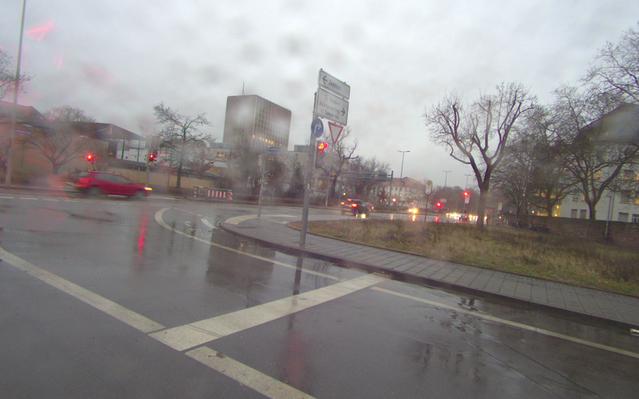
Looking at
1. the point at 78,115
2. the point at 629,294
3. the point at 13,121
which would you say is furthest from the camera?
the point at 78,115

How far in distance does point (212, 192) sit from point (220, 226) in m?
17.7

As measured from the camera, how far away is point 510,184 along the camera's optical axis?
172ft

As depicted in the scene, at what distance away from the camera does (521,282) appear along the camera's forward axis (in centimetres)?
874

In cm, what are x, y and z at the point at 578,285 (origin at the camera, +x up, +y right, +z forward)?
(-213, 661, 908)

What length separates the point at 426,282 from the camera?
8.17 m

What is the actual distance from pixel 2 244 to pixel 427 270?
40.0 ft

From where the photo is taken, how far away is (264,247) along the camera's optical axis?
10.8m

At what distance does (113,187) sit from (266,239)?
14.8 metres

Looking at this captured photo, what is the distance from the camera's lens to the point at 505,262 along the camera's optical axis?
10592mm

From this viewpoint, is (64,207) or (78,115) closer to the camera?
(64,207)

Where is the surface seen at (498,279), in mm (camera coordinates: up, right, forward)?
(-1951, 4519, 8970)

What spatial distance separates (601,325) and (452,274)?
305 cm

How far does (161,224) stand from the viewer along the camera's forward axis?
12457mm

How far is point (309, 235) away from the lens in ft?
43.2

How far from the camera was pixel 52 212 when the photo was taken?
11314mm

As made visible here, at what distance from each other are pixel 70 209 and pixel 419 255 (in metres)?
12.4

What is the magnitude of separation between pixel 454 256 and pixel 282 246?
542 cm

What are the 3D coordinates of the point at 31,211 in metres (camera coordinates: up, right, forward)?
(-0.35, -8.86, 10.89)

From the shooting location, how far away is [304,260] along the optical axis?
8.97 m

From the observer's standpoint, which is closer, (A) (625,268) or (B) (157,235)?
(B) (157,235)

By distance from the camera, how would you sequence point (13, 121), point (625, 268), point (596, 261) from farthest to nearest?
point (596, 261) → point (625, 268) → point (13, 121)

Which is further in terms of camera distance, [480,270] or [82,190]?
[82,190]
